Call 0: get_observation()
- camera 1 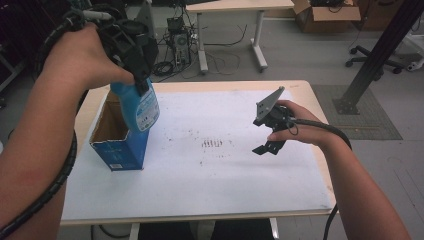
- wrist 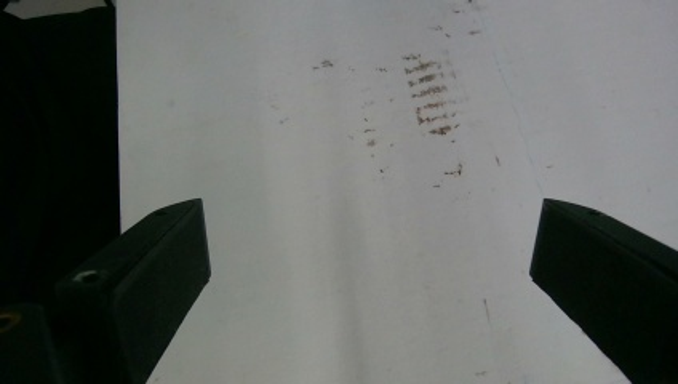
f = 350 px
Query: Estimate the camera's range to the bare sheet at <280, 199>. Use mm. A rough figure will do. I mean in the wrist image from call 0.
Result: About 248 millimetres.
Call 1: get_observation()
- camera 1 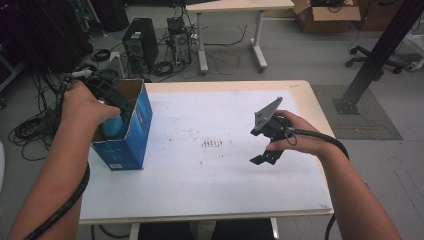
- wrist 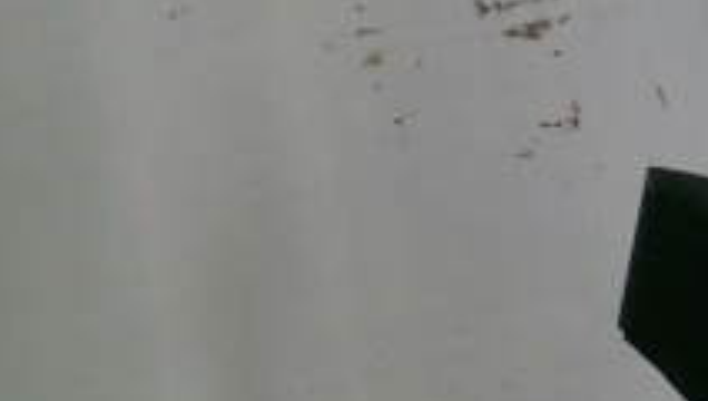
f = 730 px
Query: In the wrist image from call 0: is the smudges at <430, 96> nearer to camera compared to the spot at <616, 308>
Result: Nope.
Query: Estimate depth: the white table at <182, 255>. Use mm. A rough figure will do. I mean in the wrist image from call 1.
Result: About 222 millimetres.
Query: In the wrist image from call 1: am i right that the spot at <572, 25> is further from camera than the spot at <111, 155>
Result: Yep.
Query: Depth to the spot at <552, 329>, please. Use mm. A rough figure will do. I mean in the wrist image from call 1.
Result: About 236 millimetres.
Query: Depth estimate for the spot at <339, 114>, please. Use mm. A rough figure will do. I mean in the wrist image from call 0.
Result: About 265 millimetres.
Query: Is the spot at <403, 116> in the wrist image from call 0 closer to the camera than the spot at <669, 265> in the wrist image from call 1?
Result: Nope.
